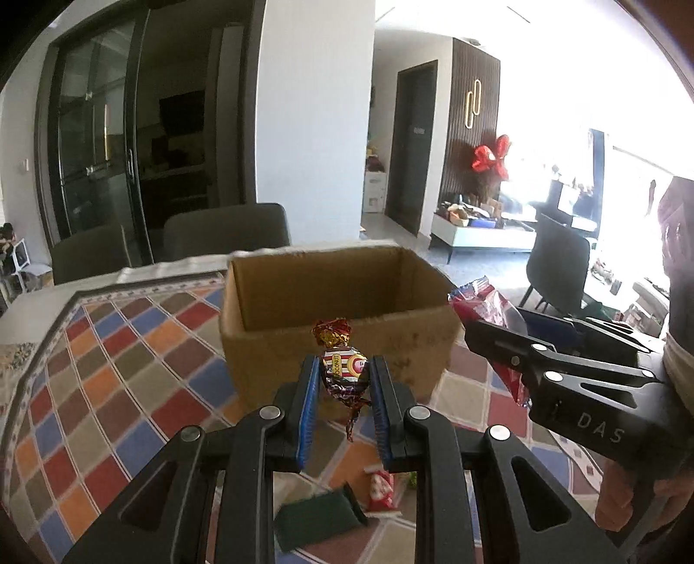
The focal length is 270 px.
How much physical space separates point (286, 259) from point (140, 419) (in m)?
0.293

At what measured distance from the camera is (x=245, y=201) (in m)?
1.291

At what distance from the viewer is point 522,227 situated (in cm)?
253.9

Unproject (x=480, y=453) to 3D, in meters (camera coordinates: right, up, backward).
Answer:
(0.041, -0.047, -0.061)

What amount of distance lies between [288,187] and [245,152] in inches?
12.02

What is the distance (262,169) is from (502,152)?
2.439 m

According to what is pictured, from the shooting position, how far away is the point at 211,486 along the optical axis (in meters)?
0.058

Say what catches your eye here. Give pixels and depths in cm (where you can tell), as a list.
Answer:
- dark green packet (319, 518): 18.4 cm
- open cardboard box (338, 286): 35.6 cm
- small red-white snack (382, 490): 20.4 cm
- chequered tablecloth (108, 369)

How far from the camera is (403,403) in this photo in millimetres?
88

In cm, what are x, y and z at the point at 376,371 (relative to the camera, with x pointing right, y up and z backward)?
(1.4, -3.2, -10.7)

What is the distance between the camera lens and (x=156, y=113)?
207.4 cm

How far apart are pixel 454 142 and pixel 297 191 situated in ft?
5.838

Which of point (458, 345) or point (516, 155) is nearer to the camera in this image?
point (458, 345)

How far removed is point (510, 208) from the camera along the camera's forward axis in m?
2.632

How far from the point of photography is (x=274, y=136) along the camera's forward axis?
3.740 ft

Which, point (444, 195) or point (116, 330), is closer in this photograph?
point (116, 330)

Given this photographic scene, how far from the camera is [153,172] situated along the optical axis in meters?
2.470

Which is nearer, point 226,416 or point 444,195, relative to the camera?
point 226,416
